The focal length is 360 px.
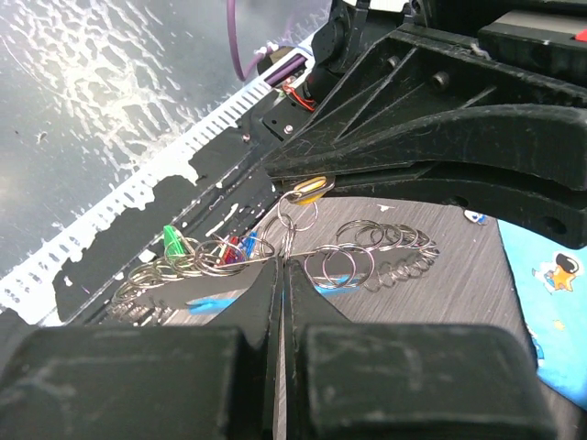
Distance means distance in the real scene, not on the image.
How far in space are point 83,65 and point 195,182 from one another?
195 mm

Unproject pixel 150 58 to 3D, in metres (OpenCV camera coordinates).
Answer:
(-0.168, -0.203, 0.437)

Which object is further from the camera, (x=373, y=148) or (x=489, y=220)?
(x=489, y=220)

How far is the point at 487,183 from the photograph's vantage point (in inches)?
4.74

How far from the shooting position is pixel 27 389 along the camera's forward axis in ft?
0.10

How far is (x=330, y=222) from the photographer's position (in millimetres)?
416

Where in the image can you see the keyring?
(396, 245)

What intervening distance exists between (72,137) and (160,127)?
9.0cm

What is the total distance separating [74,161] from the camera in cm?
36.7

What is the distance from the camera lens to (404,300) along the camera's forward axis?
1.320ft

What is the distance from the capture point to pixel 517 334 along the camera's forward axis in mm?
420

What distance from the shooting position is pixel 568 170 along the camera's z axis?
3.72 inches

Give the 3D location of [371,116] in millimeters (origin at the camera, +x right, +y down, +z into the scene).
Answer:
(34, -44, 146)

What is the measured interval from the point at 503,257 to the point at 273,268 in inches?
16.99

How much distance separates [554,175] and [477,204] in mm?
34

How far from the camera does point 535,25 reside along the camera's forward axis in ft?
0.33

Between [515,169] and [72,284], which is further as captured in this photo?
[72,284]

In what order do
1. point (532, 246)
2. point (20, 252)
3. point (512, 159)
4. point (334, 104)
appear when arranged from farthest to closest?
1. point (532, 246)
2. point (20, 252)
3. point (334, 104)
4. point (512, 159)
